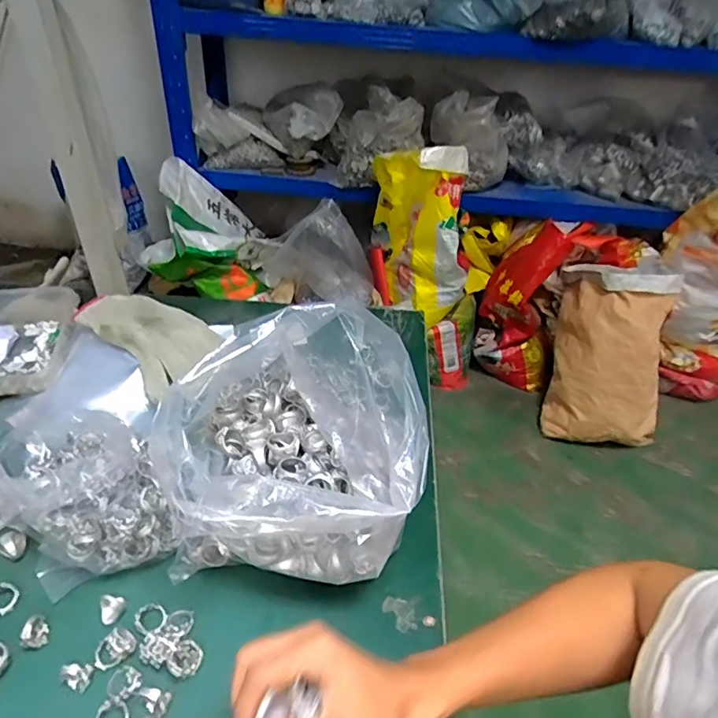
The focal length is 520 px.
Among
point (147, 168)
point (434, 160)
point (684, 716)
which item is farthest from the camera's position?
point (147, 168)

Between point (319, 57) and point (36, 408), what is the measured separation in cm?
145.4

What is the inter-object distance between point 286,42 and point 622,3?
95.0 centimetres

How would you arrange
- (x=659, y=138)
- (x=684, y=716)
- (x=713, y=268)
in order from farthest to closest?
(x=659, y=138) > (x=713, y=268) > (x=684, y=716)

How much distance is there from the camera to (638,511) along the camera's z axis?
1.481 meters

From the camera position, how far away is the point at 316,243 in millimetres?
1647

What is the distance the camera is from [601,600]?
0.371 m

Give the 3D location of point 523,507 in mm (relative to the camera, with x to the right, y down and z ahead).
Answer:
(468, 421, 1466)

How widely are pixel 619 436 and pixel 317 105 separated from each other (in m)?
1.455

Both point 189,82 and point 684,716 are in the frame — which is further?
point 189,82

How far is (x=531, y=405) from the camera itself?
72.89 inches

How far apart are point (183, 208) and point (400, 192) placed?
69.4 cm

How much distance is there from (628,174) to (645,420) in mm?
855

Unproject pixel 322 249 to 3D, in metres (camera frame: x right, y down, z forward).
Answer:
(-0.118, -0.353, 1.658)

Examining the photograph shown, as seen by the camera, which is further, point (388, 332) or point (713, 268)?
point (713, 268)

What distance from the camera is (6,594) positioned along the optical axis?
44.3cm

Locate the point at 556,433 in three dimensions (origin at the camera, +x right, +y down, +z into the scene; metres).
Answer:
(0.621, 0.234, 1.626)

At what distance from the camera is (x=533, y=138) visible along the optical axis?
1.759m

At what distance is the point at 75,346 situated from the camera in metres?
0.648

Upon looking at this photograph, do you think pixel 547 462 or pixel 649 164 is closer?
pixel 547 462

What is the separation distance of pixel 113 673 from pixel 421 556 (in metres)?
0.269

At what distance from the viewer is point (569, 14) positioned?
4.609ft

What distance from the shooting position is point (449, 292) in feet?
5.466
